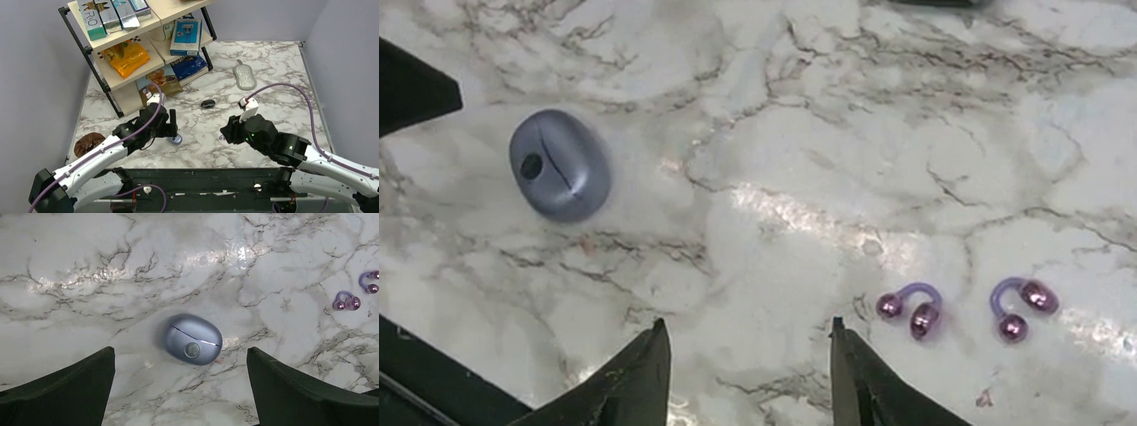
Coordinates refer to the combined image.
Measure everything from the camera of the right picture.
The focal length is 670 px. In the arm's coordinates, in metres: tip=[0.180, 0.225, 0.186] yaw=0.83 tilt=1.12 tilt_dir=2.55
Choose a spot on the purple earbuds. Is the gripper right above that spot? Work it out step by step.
Purple earbuds: pixel (922, 322)
Where the gripper would land: (867, 380)
Offset right in the image ~ 0.028 m
Offset up in the image ~ 0.024 m
Image right, in the arm's axes = (cos(yaw), sin(yaw)) = (cos(0.83), sin(0.83)) = (0.675, 0.738)
Image up, in the arm's axes = (-sin(yaw), cos(yaw)) = (-0.738, 0.675)
Move = offset right * image right + offset up * image up = 0.028 * (0.675, 0.738) + 0.024 * (-0.738, 0.675) = (0.001, 0.037) m
Target = tip + move = (0.180, 0.225) + (0.001, 0.037) = (0.181, 0.262) m
Length of the move = sqrt(0.001**2 + 0.037**2) = 0.037 m
Lined up (within 0.02 m)? 0.037 >= 0.02, so no
